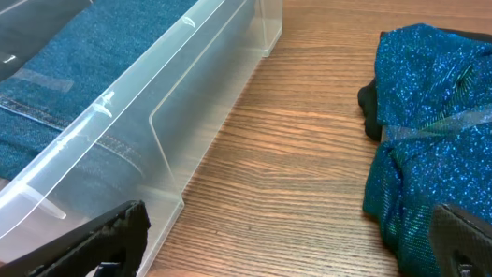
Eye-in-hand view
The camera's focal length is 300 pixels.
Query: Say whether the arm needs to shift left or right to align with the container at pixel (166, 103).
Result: left
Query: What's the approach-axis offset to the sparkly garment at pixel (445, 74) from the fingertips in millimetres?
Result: roughly 129 mm
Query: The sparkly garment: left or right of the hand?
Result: right
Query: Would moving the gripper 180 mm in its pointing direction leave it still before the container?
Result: no
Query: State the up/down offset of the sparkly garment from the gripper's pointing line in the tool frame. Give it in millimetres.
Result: up 5 mm
